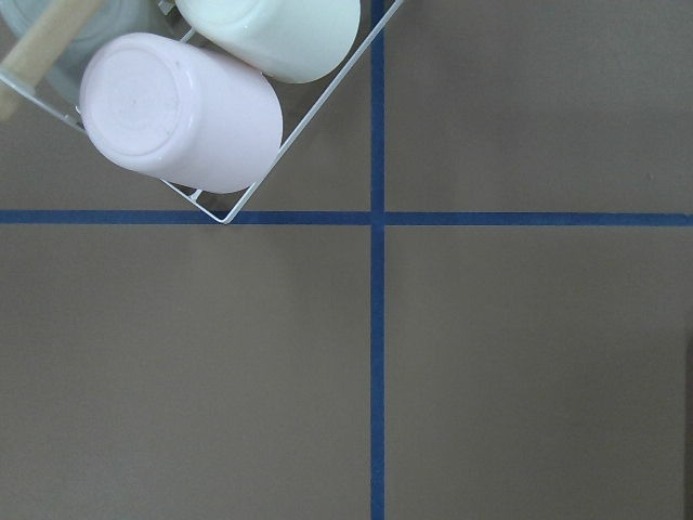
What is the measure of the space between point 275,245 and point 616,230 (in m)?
0.255

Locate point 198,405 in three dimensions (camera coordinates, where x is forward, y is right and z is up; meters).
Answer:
(0.368, -0.108, -0.104)

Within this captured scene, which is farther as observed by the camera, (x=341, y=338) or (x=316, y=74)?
(x=341, y=338)

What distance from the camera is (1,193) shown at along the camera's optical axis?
0.366 meters

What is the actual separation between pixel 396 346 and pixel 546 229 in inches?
5.57

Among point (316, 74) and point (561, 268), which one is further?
point (561, 268)

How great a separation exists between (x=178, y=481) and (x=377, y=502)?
14.7cm

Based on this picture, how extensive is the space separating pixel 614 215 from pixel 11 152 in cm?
44.8

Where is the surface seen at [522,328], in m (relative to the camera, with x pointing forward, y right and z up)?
(0.375, 0.130, -0.049)

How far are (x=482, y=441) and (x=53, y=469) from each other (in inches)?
12.39

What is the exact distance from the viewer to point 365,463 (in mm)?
371

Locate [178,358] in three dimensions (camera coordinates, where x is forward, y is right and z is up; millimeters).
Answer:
(368, -123, -69)

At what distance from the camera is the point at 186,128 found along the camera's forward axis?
210 mm

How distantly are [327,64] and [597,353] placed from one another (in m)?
0.282

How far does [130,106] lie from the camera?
0.689ft

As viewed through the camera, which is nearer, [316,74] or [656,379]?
[316,74]

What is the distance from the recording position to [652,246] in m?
0.378

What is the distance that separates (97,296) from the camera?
0.367 meters

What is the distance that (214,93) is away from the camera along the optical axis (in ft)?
0.722

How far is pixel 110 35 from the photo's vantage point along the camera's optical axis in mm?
219

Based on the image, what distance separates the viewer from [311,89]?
371 mm
